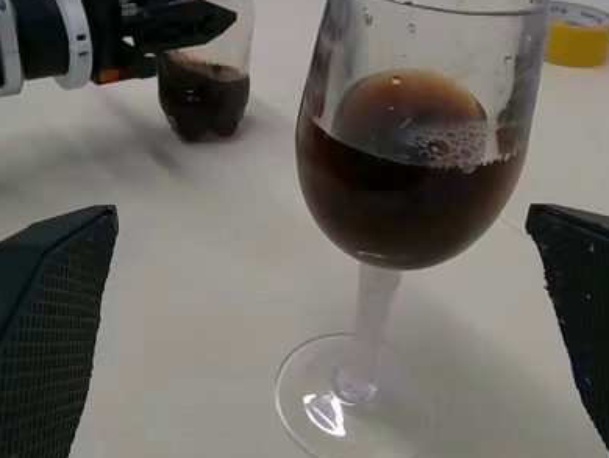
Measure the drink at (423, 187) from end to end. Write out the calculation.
Actual size ≈ 5.9 cm
Edges: (337, 108), (477, 237)
Size in pixels = sqrt((477 - 337)^2 + (237 - 108)^2) = 190 px
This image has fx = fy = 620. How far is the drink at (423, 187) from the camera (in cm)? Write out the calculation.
Depth = focal length * actual size / size in pixels = 620 * 5.9 / 190 = 19.3 cm
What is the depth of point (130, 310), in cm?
29.7
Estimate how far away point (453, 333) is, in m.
0.295
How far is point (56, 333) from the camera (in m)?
0.076
